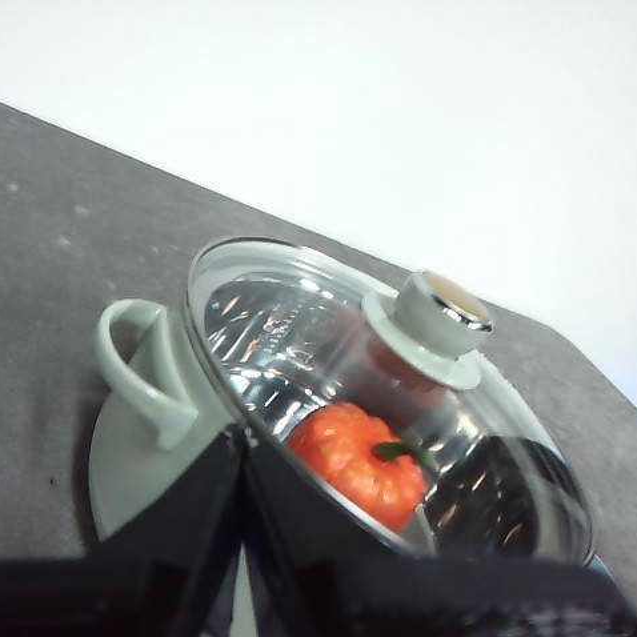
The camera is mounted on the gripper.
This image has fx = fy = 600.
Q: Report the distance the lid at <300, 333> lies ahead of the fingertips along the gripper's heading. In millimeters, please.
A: Estimated 261 millimeters.
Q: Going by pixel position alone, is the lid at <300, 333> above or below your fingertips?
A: In the picture, the lid at <300, 333> is above the fingertips.
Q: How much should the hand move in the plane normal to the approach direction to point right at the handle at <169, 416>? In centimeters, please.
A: It's 2.8 centimeters left and 4.8 centimeters down in the gripper's frame.
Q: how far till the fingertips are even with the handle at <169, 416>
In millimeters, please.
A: 97 millimeters ahead.
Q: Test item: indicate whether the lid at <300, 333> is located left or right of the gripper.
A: Right, judging by the image.
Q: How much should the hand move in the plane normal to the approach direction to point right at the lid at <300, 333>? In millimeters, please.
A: The in-plane displacement from the gripper axis to the lid at <300, 333> amounts to 40 millimeters right and 78 millimeters down.
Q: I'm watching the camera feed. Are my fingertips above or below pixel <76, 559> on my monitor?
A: The fingertips appear above pixel <76, 559> in the photo.
